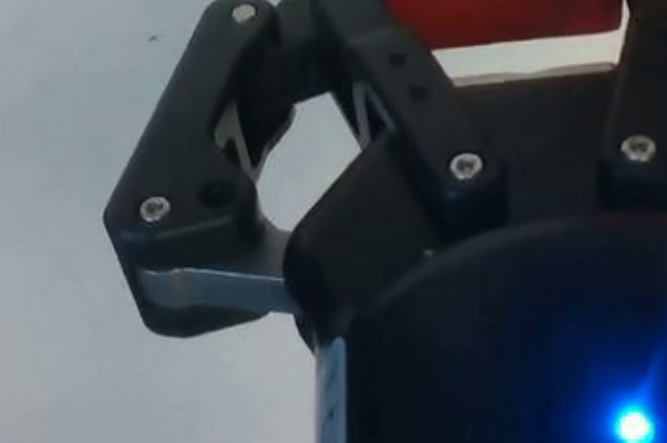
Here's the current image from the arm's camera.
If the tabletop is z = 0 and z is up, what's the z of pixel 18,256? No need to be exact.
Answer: 0 cm
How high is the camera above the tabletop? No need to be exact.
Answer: 34 cm
